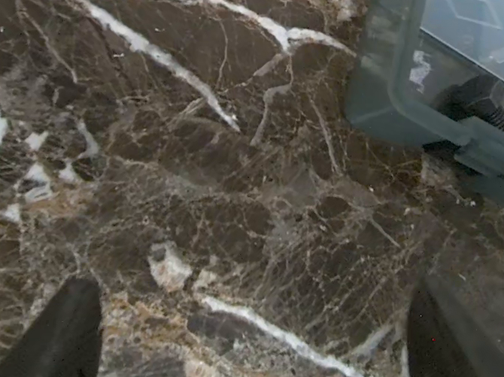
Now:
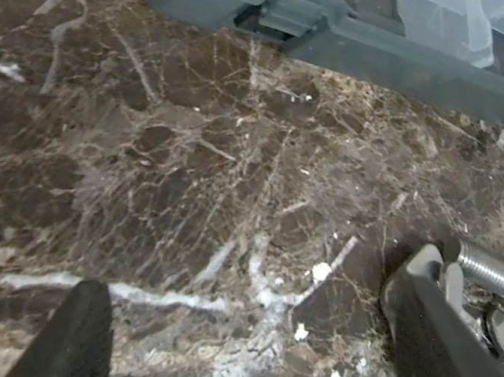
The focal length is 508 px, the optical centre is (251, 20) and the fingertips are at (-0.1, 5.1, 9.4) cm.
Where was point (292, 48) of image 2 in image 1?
[475, 179]
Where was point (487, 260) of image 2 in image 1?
out of view
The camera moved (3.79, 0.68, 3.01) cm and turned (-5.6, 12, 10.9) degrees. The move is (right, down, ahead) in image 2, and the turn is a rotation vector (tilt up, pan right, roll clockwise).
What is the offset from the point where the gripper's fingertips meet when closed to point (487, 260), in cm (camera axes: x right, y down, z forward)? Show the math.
In image 1: out of view, so can't triangulate
Depth ≈ 24.3 cm
Right of the camera ≈ 11.3 cm
Down from the camera ≈ 10.8 cm
Offset = (right, down, depth) − fingertips = (11.3, 10.8, 24.3) − (-0.1, 5.1, 9.4) = (11.4, 5.7, 14.9) cm
Would closing now pinch that exact spot? no
